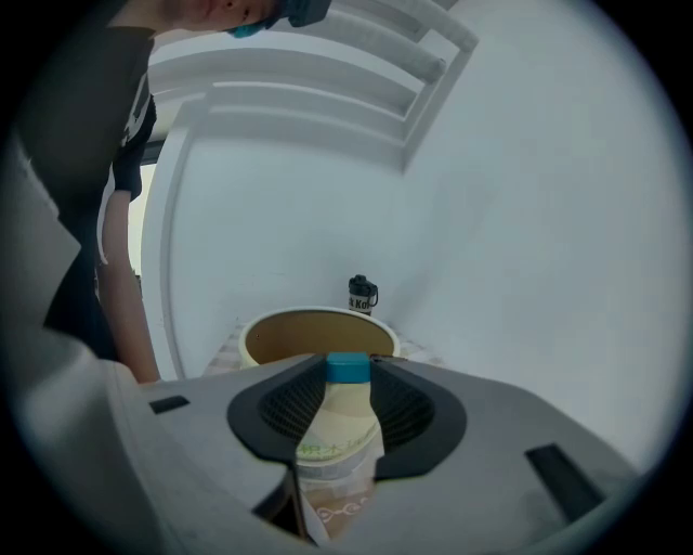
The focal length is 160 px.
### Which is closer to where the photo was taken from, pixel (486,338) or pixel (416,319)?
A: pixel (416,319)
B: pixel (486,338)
B

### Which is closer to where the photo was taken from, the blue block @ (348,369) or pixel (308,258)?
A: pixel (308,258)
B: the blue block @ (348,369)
B

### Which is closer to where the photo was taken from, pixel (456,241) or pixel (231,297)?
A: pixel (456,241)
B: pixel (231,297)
A

